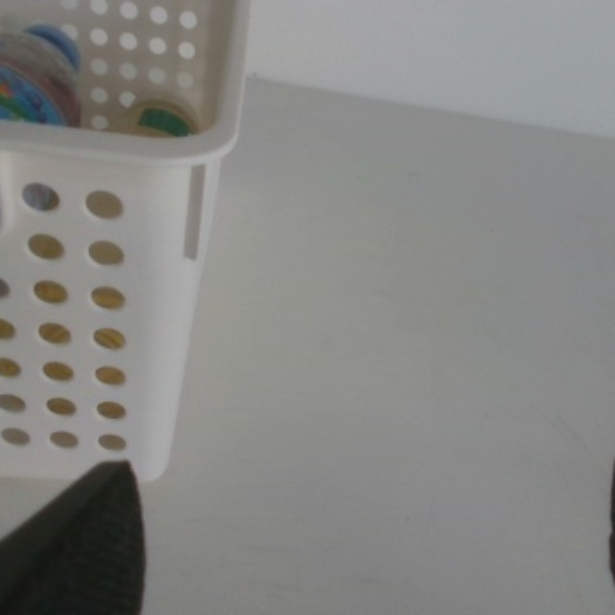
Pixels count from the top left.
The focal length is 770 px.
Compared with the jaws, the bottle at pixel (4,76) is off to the left.
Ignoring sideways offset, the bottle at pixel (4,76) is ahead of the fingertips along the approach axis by 8 inches.
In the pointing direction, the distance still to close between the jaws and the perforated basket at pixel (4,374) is 5 inches.
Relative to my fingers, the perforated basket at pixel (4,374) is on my left.
